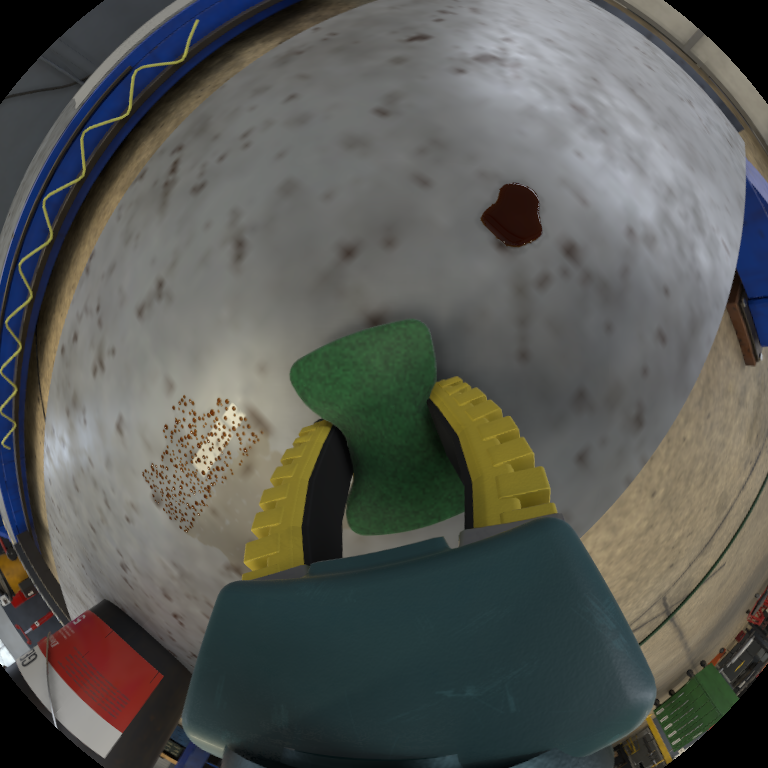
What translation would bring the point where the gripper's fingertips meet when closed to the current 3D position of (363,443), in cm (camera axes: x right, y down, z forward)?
(-1.1, 0.4, -1.4)

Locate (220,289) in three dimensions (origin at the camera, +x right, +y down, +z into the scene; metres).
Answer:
(-0.105, -0.060, 0.156)

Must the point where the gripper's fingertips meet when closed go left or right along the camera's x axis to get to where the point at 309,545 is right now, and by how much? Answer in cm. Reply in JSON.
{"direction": "left", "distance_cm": 2.2}

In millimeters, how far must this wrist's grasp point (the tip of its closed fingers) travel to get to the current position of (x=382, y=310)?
62

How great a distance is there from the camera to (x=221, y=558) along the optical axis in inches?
7.02

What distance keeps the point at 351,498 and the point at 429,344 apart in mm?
80

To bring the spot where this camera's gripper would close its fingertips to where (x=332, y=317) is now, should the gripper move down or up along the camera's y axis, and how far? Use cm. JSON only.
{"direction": "up", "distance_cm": 5.8}

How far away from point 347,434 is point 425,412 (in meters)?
0.036

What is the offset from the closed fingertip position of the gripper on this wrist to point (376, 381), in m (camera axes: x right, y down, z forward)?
(-0.005, -0.023, -0.019)

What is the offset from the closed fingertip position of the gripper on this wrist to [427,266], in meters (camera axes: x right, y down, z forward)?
(0.022, -0.085, 0.005)

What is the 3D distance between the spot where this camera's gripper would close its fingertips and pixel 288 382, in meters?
0.063

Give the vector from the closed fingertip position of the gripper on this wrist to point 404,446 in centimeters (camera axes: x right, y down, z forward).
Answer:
(0.7, 0.5, -1.7)

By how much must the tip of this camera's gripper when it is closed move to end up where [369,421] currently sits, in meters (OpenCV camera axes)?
(-0.008, -0.006, -0.017)

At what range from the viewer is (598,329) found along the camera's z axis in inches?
5.41

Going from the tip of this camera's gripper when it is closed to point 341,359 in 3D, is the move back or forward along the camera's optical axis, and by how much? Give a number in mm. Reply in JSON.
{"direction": "back", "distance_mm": 18}

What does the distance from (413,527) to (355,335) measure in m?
0.093

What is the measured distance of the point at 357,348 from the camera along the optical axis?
119mm

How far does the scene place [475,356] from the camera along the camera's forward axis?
5.77 inches

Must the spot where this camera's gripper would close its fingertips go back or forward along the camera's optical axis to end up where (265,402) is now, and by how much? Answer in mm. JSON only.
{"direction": "forward", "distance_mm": 21}

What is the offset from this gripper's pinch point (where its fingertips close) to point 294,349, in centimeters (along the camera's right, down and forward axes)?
(-5.2, -4.1, 1.6)
